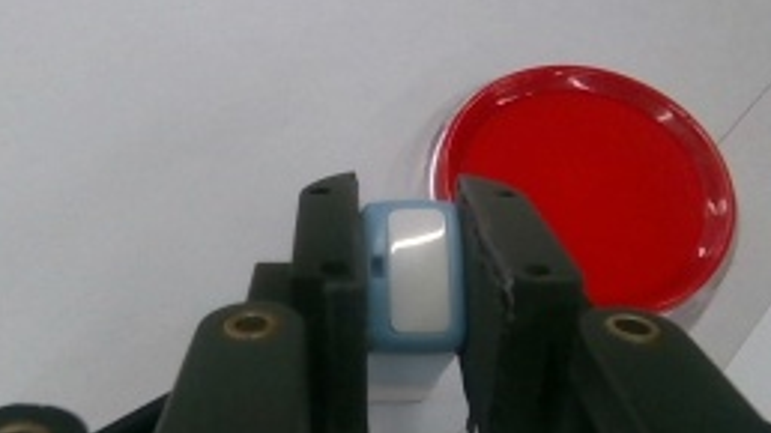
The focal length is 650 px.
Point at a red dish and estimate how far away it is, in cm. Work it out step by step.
Location: (566, 132)
Endpoints: (475, 96), (721, 260)
Apparent span = √((721 − 475)² + (260 − 96)²) = 296 px
True span ≈ 7.4 cm
Depth = focal length × true span ÷ apparent span = 650 × 7.4 ÷ 296 = 16.2 cm
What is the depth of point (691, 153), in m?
0.169
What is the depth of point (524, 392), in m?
0.090
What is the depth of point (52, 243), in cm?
16.8
